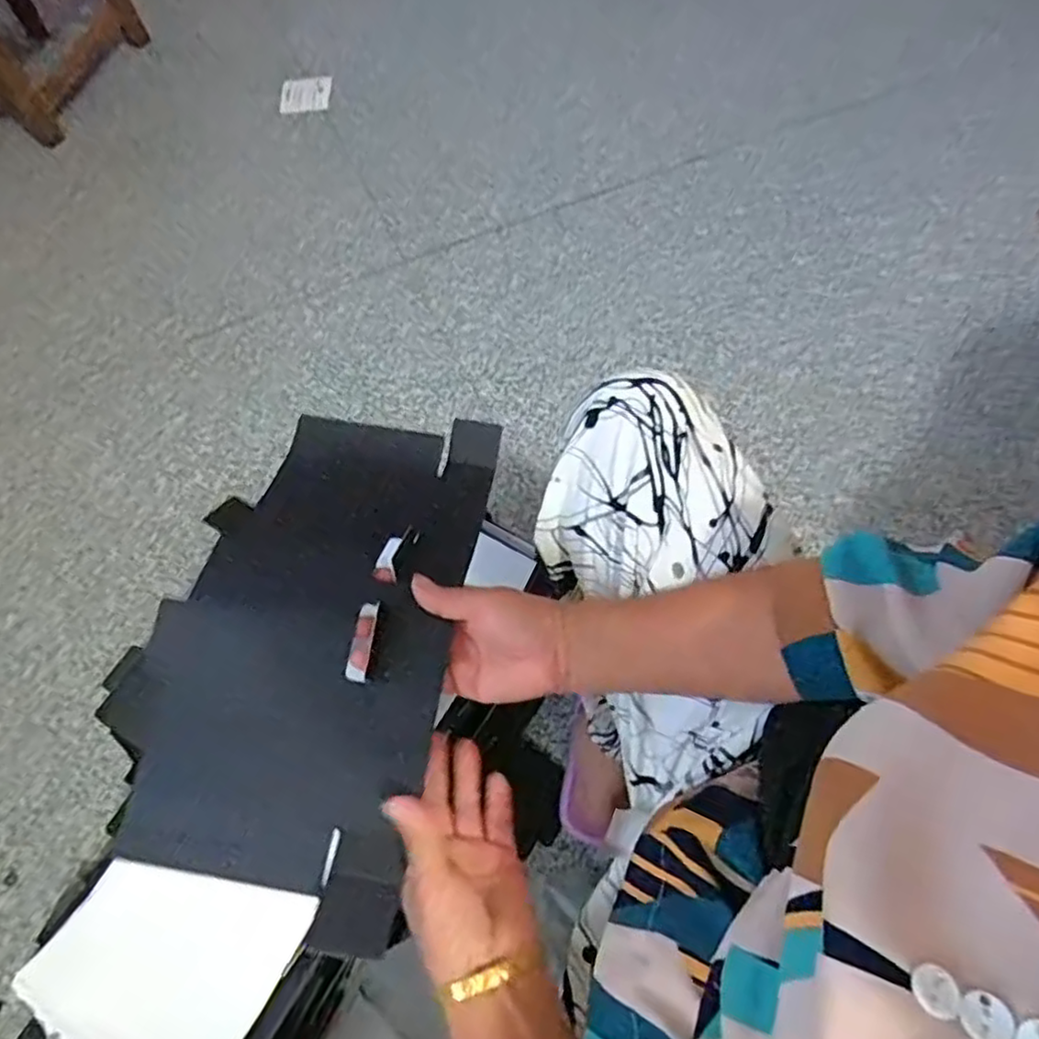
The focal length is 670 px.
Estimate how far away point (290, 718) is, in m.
0.446
